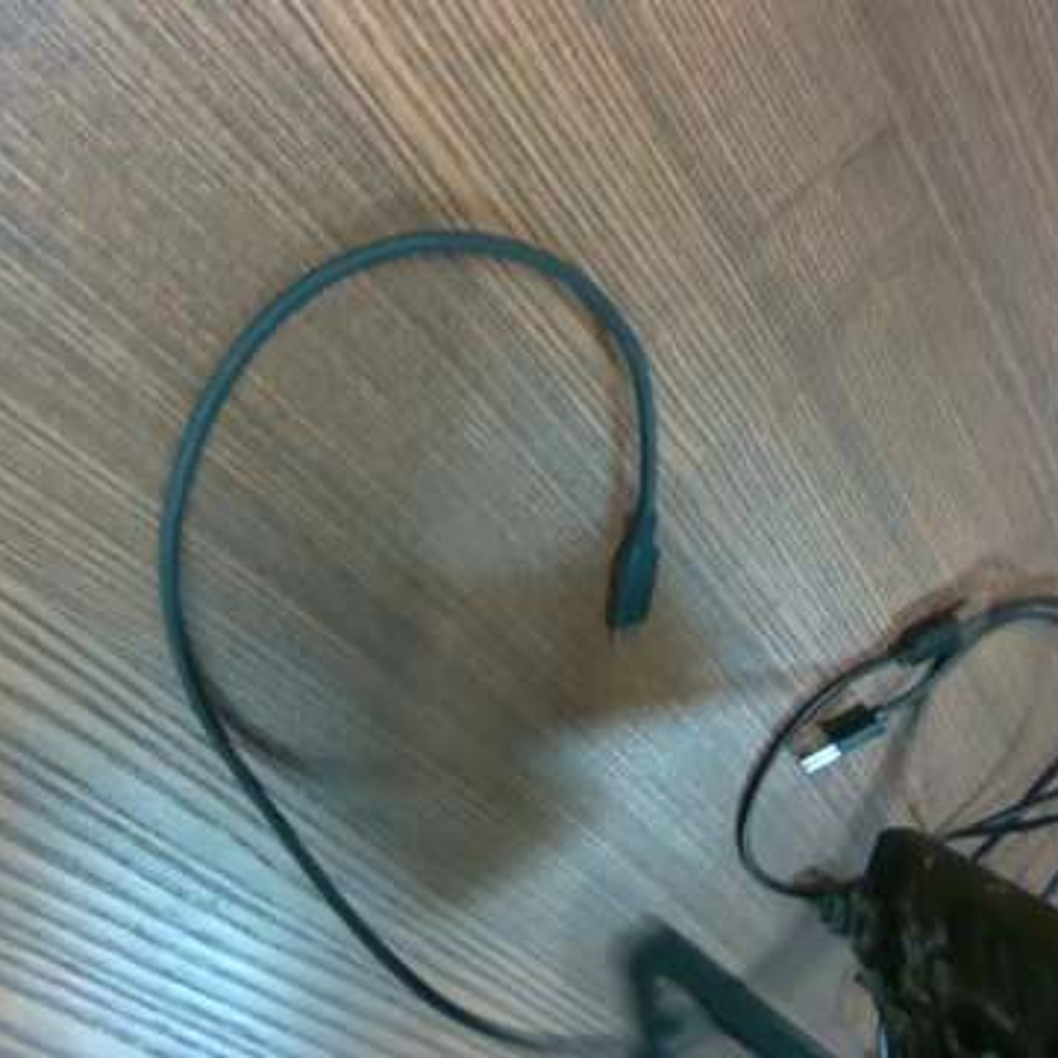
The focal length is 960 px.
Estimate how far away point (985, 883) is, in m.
0.079
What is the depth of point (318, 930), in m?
0.284
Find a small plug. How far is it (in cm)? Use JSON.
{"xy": [850, 730], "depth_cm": 32.9}
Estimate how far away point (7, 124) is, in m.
0.167
